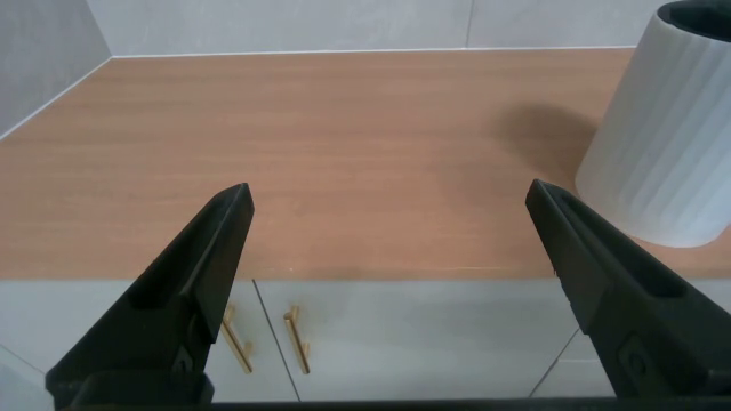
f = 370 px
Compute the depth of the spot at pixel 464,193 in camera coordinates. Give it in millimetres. 443 millimetres.
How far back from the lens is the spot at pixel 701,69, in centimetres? 27.6 centimetres.
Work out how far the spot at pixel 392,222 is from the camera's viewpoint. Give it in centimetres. 41.1 centimetres.
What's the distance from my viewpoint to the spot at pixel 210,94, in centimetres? 67.1 centimetres.
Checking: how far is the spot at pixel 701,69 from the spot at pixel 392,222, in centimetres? 28.9 centimetres.
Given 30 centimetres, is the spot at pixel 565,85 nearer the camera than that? No.
